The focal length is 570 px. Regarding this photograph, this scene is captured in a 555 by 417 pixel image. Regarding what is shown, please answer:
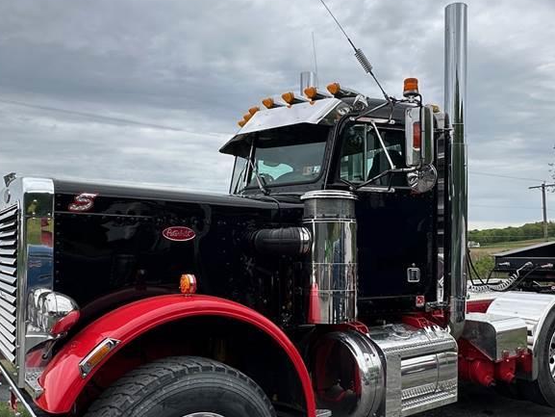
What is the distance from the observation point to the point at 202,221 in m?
3.57

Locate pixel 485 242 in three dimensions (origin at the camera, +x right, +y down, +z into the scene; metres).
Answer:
(2.14, 0.35, 5.70)

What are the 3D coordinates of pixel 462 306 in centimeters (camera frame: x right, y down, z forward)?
(156, 83, 464)

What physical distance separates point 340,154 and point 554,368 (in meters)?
3.12

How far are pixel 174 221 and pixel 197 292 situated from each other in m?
0.47

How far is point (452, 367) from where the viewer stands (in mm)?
4252

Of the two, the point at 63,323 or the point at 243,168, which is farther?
the point at 243,168

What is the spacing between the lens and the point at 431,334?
4.29m

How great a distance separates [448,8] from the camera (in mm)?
4634

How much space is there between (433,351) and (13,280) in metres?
2.84

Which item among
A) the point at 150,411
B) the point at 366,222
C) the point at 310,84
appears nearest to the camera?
the point at 150,411

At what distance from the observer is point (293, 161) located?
4344 mm

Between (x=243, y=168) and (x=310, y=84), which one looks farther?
(x=310, y=84)

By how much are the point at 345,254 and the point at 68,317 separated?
1.71 metres

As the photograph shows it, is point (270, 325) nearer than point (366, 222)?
Yes

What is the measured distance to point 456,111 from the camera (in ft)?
15.0

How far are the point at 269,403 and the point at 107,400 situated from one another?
87cm

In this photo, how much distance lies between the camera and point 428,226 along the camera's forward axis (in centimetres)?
460

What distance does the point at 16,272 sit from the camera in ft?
9.99

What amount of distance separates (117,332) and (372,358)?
1.81 meters

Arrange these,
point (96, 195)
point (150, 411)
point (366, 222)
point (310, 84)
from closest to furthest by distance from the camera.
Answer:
point (150, 411) → point (96, 195) → point (366, 222) → point (310, 84)

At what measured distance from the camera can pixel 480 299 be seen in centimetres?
565

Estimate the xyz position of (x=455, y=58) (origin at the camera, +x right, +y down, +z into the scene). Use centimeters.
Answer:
(144, -120, 457)
